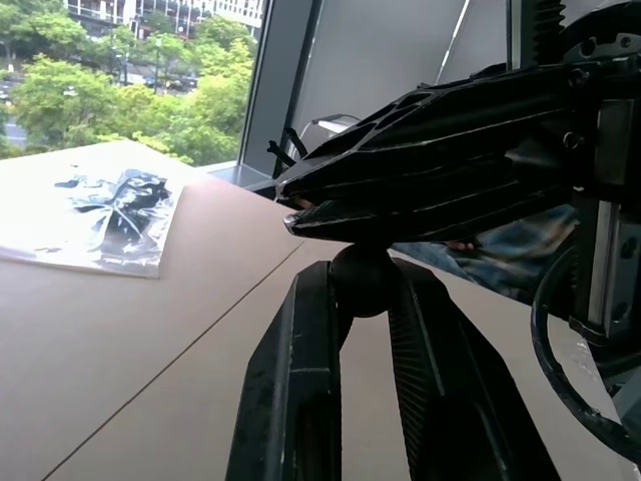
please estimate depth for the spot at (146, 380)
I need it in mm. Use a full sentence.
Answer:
The spot at (146, 380) lies at roughly 292 mm from the camera.
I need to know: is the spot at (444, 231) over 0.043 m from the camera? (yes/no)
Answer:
yes
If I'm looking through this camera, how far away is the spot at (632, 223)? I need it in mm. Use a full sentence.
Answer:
Looking through the camera, the spot at (632, 223) is about 106 mm away.
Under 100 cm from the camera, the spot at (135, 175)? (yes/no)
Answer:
yes
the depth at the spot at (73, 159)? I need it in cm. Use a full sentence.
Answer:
Looking through the camera, the spot at (73, 159) is about 59.2 cm away.
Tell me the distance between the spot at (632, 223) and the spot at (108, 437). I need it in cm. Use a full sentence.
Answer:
The vector from the spot at (632, 223) to the spot at (108, 437) has a length of 29.3 cm.
